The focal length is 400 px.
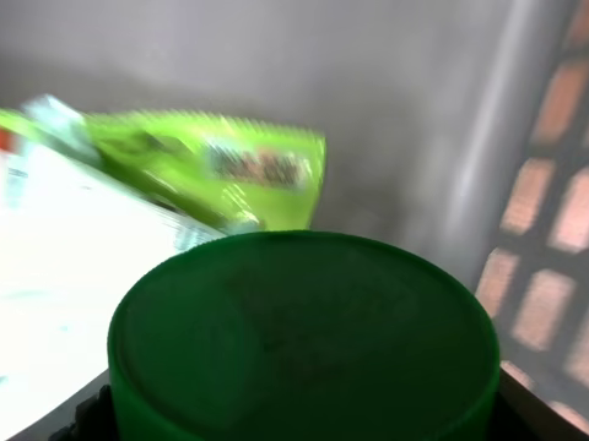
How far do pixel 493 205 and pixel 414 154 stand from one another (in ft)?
0.130

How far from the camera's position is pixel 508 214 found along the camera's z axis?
0.157 metres

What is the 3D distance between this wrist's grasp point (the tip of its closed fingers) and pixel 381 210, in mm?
90

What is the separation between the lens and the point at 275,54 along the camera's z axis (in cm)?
15.2

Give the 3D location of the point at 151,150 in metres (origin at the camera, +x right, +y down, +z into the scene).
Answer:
(-0.051, -0.025, 0.144)

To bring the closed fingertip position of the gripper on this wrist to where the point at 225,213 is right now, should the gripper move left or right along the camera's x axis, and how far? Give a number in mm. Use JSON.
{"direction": "left", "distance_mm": 28}

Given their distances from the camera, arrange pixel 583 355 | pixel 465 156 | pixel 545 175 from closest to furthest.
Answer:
pixel 583 355
pixel 545 175
pixel 465 156

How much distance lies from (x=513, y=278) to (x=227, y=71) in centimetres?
13.4

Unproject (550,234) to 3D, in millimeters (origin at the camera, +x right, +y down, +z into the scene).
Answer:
(90, 5, 138)

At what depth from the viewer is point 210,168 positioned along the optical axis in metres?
0.151

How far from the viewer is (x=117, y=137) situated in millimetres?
140

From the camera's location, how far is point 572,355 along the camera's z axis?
122 millimetres

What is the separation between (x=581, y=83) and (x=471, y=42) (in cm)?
4.3

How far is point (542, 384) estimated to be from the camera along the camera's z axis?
0.129m

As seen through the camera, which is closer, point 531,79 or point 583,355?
point 583,355

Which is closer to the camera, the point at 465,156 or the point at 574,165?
the point at 574,165

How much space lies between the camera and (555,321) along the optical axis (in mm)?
129

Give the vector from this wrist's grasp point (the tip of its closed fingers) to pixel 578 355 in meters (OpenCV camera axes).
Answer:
(0.087, 0.008, 0.025)

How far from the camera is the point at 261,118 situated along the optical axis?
0.157m

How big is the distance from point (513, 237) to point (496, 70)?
2.68 inches

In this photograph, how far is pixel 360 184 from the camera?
0.166 meters

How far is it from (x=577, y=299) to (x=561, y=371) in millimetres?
24

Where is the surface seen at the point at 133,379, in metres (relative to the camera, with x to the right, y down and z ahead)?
(-0.025, 0.024, 0.061)

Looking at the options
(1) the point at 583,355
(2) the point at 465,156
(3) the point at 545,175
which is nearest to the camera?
(1) the point at 583,355

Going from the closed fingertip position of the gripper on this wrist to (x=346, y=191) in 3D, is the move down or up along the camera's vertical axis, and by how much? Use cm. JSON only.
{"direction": "up", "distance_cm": 4.6}

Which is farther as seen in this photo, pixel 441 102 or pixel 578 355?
pixel 441 102

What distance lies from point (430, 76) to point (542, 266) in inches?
3.32
